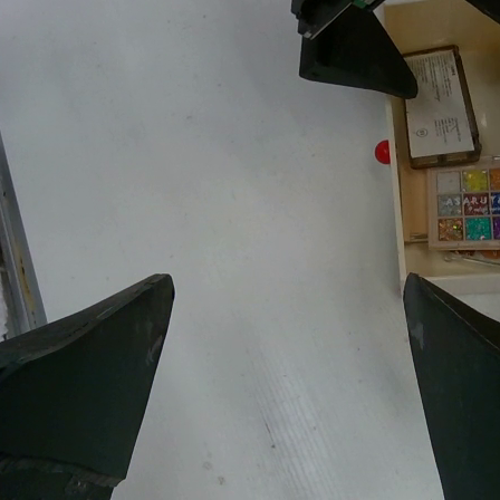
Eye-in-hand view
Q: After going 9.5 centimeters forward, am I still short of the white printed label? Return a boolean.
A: true
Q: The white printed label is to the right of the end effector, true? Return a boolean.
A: true
